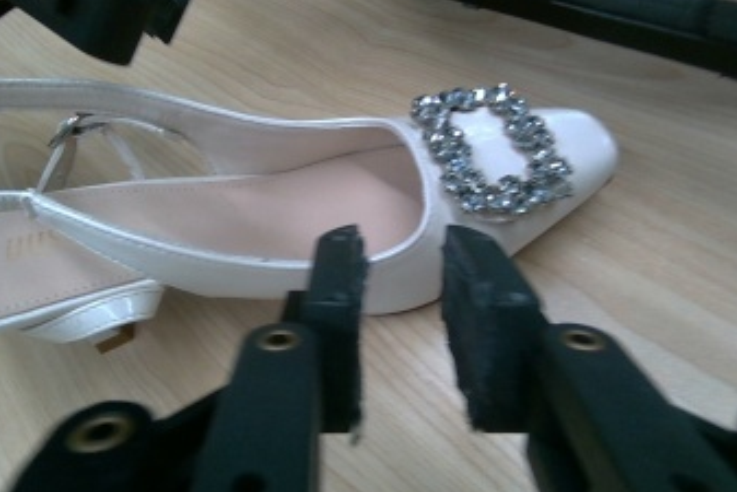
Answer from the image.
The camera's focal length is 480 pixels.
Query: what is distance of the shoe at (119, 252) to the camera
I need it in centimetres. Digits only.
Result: 14.5
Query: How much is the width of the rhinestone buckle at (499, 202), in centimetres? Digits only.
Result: 3.6
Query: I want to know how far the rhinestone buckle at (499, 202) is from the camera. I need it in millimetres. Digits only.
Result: 142
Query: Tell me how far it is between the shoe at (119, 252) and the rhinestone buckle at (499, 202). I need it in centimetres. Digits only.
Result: 11.6
